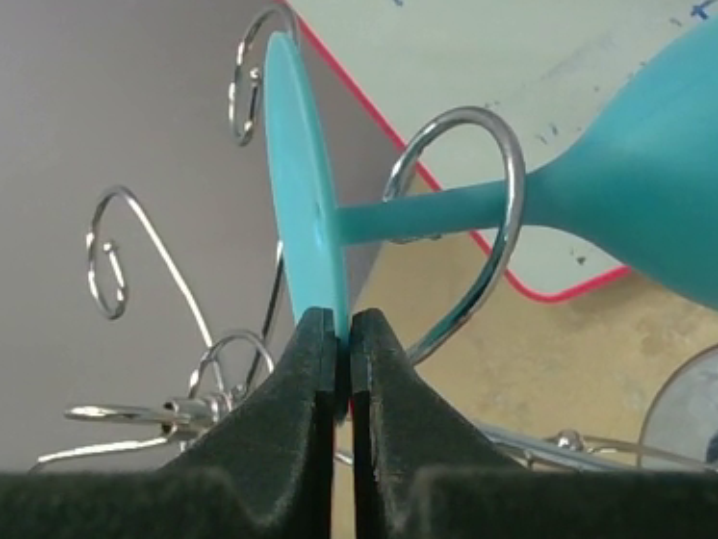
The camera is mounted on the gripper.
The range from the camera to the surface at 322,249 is 14.4 cm.
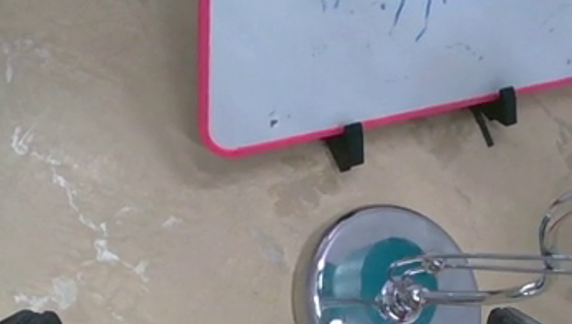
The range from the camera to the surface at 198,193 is 48.4 cm.
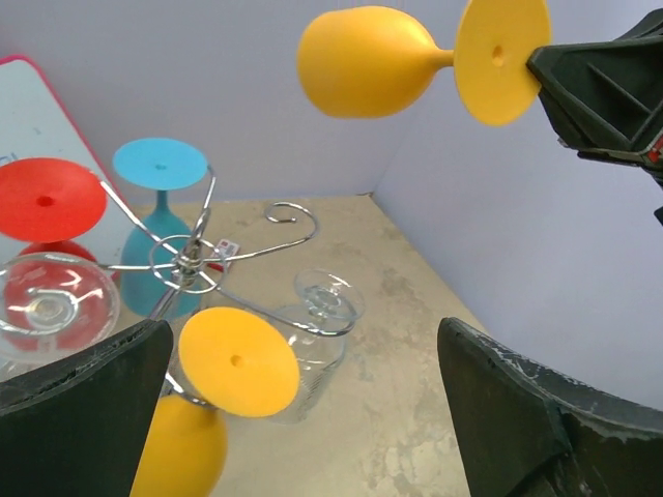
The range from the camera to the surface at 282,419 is 60.8 cm.
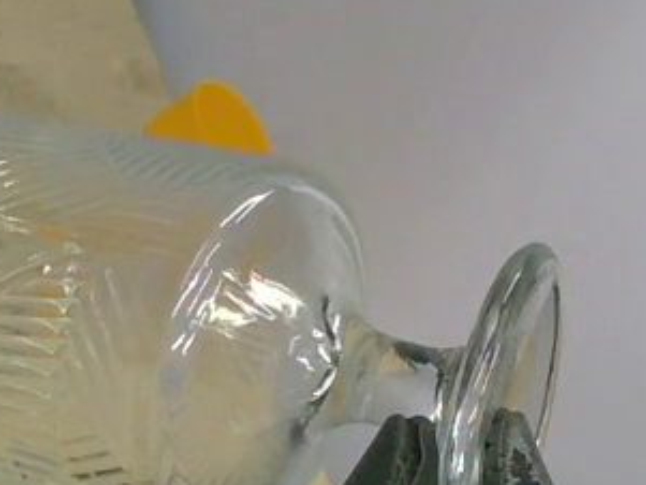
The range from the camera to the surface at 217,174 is 15.1 cm.
